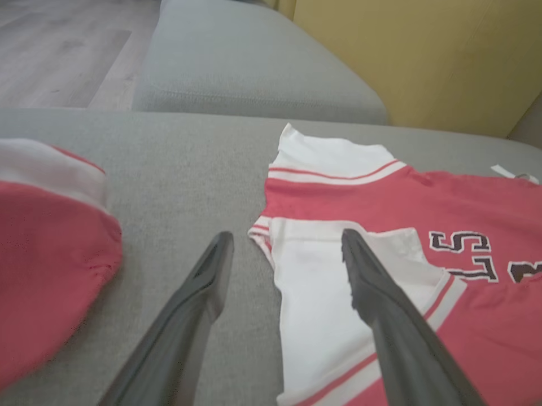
I wonder if the spot at pixel (492, 310) is further away from the camera than the spot at pixel (397, 365).
A: No B: Yes
B
The spot at pixel (511, 307) — depth?
A: 28.1 cm B: 18.4 cm C: 12.1 cm
B
How far is the spot at pixel (57, 45) from where the picture was taken?
A: 152.3 cm B: 560.9 cm C: 292.3 cm
A
If I'm looking through this camera, how far away is the spot at pixel (39, 155)?
A: 24.7 cm B: 7.5 cm C: 13.6 cm D: 44.8 cm
C
How far from the camera would you say the spot at pixel (339, 265) is?
A: 89.4 cm B: 41.5 cm C: 19.3 cm D: 9.0 cm
C
Estimate the distance from the camera to the spot at pixel (125, 13).
A: 230.4 cm B: 147.0 cm
A
